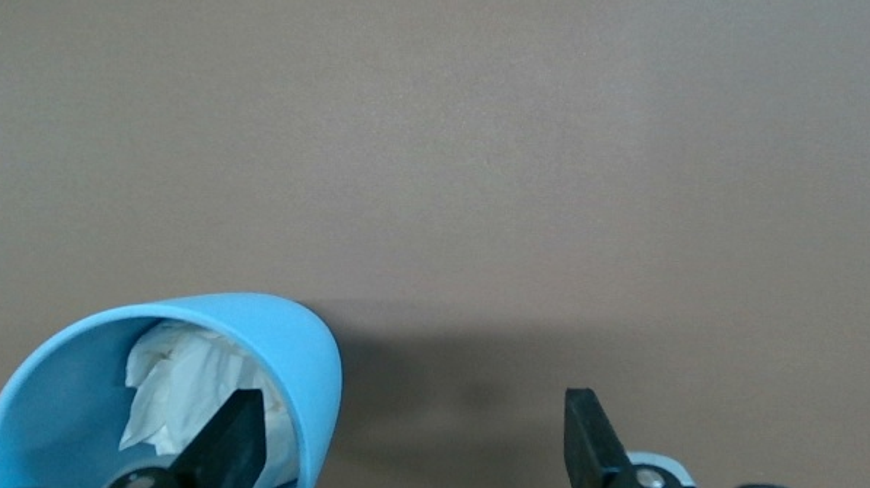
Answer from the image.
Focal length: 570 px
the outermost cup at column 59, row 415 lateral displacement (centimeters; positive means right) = -9.9
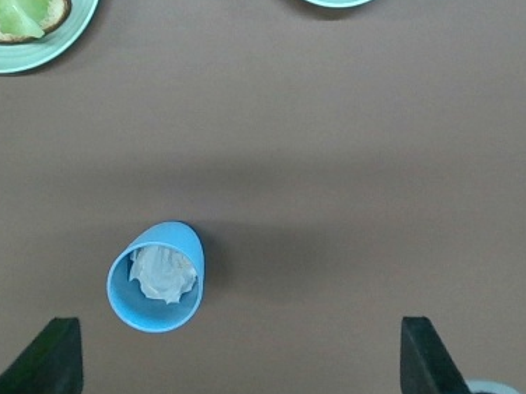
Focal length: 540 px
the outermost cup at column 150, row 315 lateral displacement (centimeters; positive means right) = -10.3
